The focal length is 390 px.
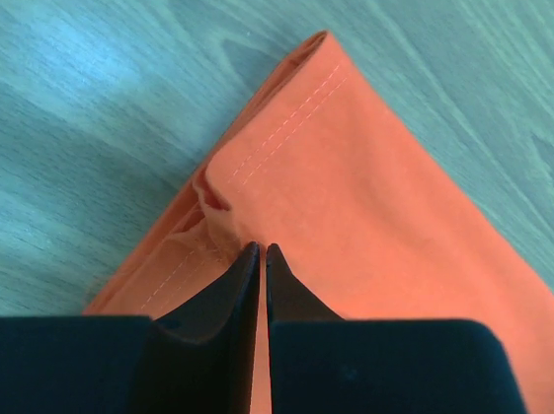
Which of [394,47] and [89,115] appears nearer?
[89,115]

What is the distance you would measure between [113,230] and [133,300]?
3.0cm

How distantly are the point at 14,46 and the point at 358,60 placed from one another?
5.15 inches

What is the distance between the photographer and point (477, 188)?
0.21 m

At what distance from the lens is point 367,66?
17.3 centimetres

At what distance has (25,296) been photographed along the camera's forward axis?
0.14 m

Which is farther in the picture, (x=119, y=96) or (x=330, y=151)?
(x=330, y=151)

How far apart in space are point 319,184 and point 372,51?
0.07m

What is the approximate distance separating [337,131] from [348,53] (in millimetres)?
35

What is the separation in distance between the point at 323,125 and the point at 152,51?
0.07 m

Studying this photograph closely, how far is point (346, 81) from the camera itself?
16.2 centimetres

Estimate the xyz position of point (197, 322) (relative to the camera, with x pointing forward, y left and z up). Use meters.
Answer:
(0.075, 0.015, -0.023)

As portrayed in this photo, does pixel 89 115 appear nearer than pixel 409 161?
Yes

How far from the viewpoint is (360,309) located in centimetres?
19.5

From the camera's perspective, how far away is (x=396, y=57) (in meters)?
0.18

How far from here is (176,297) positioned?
0.16m

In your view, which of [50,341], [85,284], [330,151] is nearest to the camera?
[50,341]

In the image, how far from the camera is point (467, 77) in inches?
7.66

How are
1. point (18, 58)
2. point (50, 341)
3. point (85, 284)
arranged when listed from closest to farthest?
point (50, 341)
point (18, 58)
point (85, 284)

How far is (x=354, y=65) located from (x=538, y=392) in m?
0.26

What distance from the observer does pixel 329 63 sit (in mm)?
157

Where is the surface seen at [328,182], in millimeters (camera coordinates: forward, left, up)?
(172, -23, 11)

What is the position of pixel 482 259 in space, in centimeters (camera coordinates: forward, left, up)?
(21.9, -11.7, -3.0)
